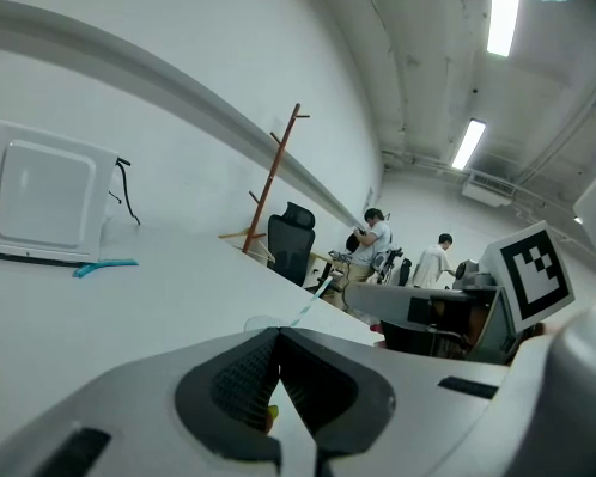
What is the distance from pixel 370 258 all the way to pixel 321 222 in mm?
879

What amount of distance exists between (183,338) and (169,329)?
0.032 metres

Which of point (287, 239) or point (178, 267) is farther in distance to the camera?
point (287, 239)

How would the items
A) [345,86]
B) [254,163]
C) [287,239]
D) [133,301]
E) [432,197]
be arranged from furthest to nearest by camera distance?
[432,197] → [345,86] → [287,239] → [254,163] → [133,301]

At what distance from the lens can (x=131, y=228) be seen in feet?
1.866

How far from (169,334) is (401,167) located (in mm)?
4994

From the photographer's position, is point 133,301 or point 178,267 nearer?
point 133,301

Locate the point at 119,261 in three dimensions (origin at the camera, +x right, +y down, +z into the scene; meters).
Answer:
(-0.438, 0.056, 0.319)

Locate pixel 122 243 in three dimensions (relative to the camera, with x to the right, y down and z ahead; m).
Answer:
(-0.557, 0.014, 0.423)

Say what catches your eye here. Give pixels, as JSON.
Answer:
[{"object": "straw", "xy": [302, 313]}, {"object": "cup", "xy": [261, 325]}]

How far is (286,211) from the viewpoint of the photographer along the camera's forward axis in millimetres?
1425

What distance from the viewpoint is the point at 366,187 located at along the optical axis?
3.327 meters

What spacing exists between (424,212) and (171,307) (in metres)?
4.822

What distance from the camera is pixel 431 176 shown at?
3762 millimetres

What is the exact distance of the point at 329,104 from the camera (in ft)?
5.029

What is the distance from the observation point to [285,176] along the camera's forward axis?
159.4 cm

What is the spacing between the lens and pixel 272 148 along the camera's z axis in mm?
1309

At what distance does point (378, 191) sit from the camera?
433.4cm
